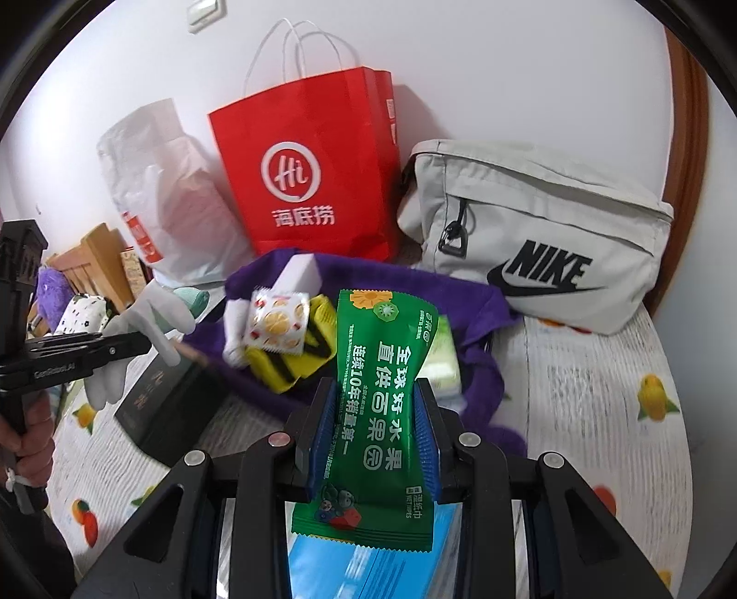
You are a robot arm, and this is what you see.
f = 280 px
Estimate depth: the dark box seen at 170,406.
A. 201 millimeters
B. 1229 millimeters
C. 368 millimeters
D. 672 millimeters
A
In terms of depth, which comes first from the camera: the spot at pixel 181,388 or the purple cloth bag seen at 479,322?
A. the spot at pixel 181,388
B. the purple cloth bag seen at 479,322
A
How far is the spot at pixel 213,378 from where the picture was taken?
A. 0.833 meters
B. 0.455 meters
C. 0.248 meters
C
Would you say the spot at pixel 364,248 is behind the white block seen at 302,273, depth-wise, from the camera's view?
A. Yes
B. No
A
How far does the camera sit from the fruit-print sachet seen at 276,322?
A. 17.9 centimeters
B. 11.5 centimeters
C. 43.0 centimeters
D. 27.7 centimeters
D
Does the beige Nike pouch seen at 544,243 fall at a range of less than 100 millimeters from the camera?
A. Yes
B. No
B
